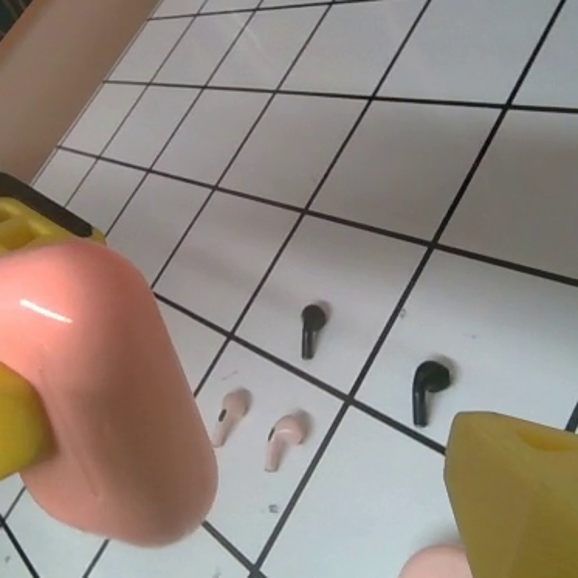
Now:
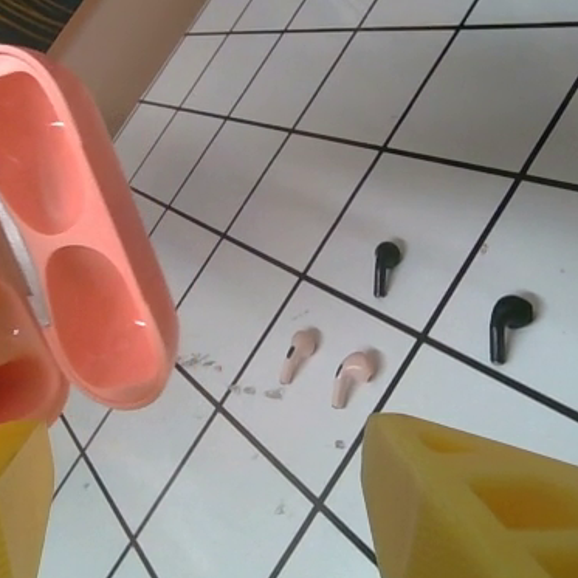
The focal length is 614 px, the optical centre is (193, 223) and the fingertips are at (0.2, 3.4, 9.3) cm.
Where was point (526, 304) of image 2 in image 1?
[443, 369]
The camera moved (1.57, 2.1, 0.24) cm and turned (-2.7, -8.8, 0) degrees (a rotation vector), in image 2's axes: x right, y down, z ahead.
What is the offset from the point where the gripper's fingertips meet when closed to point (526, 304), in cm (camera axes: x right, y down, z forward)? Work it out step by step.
Match in image 1: (443, 369)
Lens distortion: small
With the camera's turn undone = (443, 369) rotated by (2.7, 8.8, 0) degrees = (558, 349)
Disparity in y = 349 − 304 = 45 px
Pixels from centre = 349 − 223 = 126 px
Depth = (focal length × move down − pixels from centre × move ahead) ÷ disparity = (614 × 2.1 − 126 × 0.24) ÷ 45 = (1289.4 − 30.24) ÷ 45 = 1259.16 ÷ 45 = 28.0 cm
Right of the camera = (x − centre x) × depth ÷ focal length = (526 − 193) × 28.0 ÷ 614 = 15.2 cm
Down from the camera = (y − centre y) × depth ÷ focal length = (304 − 223) × 28.0 ÷ 614 = 3.7 cm
Offset = (right, down, depth) − fingertips = (15.2, 3.7, 28.0) − (0.2, 3.4, 9.3) = (15.0, 0.3, 18.7) cm
Between the fingers? no
